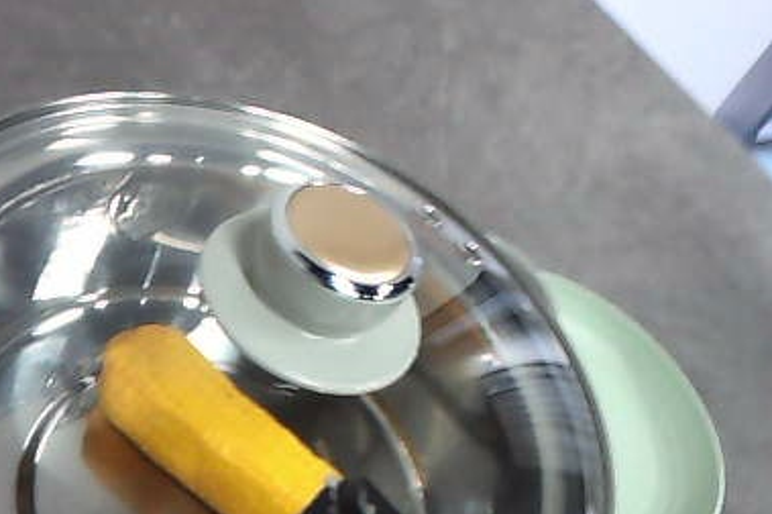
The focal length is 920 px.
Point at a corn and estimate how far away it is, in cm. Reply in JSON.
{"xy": [163, 394], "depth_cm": 31.9}
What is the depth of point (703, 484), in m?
0.525
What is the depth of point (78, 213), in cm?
33.6
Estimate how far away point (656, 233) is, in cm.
73.4
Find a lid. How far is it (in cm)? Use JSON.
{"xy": [56, 231], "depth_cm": 33.1}
